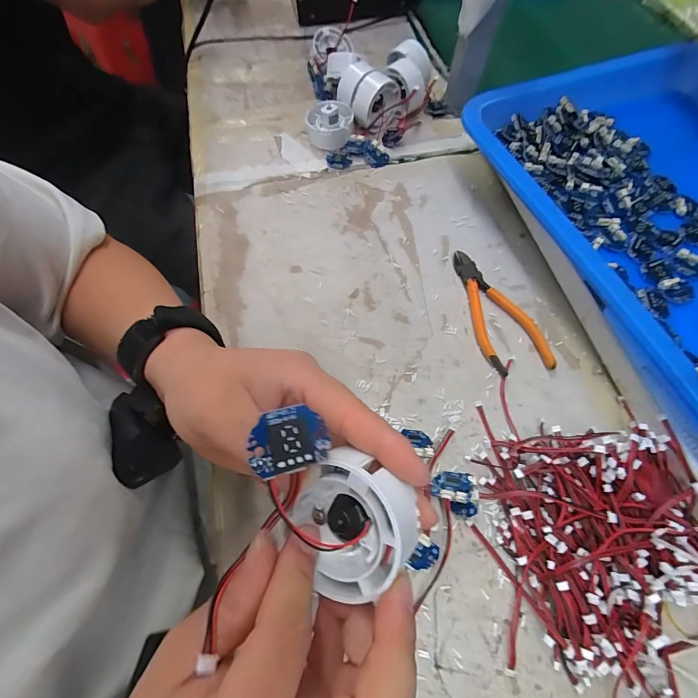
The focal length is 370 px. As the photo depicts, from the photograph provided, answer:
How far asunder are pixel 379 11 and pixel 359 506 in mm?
727

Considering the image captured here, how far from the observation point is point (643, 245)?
326 millimetres

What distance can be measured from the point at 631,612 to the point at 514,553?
0.071 m

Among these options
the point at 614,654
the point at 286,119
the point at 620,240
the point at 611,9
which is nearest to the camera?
the point at 614,654

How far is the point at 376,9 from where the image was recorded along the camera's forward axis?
1.915 ft

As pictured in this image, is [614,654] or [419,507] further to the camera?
[614,654]

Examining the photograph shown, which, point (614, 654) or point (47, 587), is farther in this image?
point (614, 654)

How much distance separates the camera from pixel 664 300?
0.992 ft

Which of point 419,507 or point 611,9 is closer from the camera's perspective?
point 419,507

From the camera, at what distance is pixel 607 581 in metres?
0.233

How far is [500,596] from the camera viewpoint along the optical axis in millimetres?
244

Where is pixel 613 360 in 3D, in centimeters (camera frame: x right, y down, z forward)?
(21.6, 0.9, 30.5)

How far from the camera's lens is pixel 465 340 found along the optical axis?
0.330 metres

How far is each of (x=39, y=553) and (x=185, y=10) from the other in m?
0.757

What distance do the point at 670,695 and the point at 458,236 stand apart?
36.7 cm

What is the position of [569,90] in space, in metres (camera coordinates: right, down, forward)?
(0.226, -0.265, 0.384)

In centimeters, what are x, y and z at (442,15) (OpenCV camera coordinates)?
(23.2, -83.1, 93.3)

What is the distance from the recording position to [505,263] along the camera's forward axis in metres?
0.366

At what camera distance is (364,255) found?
0.372 metres

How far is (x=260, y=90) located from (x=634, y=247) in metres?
0.472

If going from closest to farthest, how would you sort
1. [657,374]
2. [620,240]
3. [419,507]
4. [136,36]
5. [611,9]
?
[419,507], [657,374], [620,240], [611,9], [136,36]

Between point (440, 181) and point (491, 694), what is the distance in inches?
17.20

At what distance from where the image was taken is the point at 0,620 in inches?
5.73
